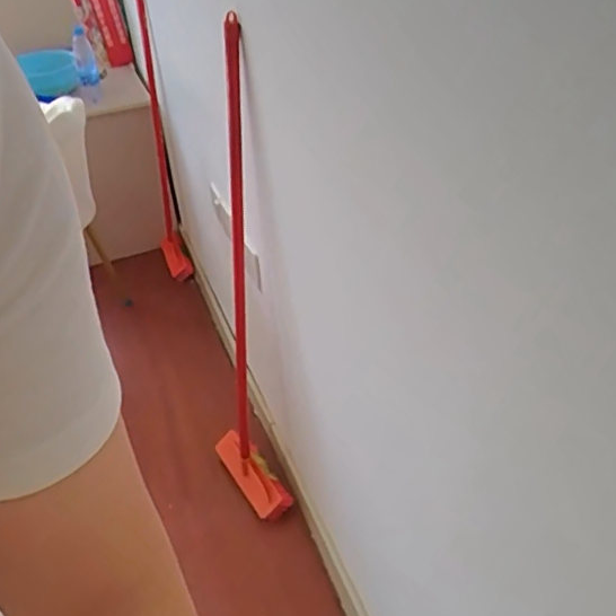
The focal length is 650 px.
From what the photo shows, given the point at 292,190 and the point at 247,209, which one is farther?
the point at 247,209

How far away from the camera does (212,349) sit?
1.942 metres

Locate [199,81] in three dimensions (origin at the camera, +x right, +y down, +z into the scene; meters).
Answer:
(-0.280, -0.581, 1.655)

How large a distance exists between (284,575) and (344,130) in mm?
955

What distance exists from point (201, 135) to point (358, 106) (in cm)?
101.6

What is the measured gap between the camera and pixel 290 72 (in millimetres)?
950

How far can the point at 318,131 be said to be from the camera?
0.929 m

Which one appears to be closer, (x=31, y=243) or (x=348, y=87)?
(x=31, y=243)

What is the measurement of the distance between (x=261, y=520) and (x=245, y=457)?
14.4 cm

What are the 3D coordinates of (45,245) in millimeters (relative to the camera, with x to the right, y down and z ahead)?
(-98, -23, 241)

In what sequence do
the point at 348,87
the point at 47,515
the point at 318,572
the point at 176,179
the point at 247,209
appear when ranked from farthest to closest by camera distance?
the point at 176,179, the point at 318,572, the point at 247,209, the point at 348,87, the point at 47,515

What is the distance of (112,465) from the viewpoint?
1.009 feet

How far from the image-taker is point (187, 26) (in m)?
1.617

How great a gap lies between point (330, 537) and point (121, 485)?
3.500ft

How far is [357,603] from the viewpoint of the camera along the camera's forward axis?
122.2 centimetres

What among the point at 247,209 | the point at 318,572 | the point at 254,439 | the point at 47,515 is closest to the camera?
the point at 47,515

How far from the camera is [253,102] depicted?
3.410 feet

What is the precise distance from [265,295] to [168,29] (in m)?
0.861

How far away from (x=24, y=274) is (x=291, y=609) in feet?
4.104

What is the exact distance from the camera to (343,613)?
1271mm

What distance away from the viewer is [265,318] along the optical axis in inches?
54.38

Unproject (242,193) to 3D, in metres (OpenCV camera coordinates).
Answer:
(-0.116, -0.201, 1.134)

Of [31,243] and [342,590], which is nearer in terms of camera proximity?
[31,243]
